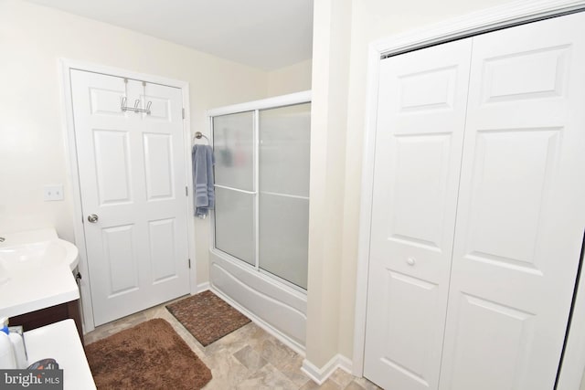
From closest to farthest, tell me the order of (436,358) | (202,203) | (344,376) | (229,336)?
1. (436,358)
2. (344,376)
3. (229,336)
4. (202,203)

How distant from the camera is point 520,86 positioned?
1113 mm

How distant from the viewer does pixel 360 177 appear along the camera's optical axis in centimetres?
164

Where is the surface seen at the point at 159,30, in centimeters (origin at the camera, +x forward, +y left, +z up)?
(219, 110, 136)

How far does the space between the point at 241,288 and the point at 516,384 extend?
196cm

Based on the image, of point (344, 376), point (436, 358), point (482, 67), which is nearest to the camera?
point (482, 67)

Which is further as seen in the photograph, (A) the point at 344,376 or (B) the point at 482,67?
(A) the point at 344,376

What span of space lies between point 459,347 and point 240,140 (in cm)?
213

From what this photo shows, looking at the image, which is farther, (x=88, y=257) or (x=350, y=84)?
(x=88, y=257)

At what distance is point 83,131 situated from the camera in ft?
6.80

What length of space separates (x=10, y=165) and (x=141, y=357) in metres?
1.62

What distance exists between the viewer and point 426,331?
147cm

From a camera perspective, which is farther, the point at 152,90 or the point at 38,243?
the point at 152,90

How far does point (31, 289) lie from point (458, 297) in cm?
192

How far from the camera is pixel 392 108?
1466 mm

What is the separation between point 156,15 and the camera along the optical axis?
1955 millimetres

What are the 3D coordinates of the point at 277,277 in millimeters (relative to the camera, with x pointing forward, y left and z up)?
(2197, 125, -681)

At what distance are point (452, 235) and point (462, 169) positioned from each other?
1.09 feet

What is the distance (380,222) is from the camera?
158 cm

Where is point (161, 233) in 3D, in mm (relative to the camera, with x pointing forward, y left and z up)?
(2553, 1261, -369)

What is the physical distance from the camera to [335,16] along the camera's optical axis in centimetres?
147

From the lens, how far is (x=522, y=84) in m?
1.11

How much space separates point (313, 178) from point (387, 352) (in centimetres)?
116
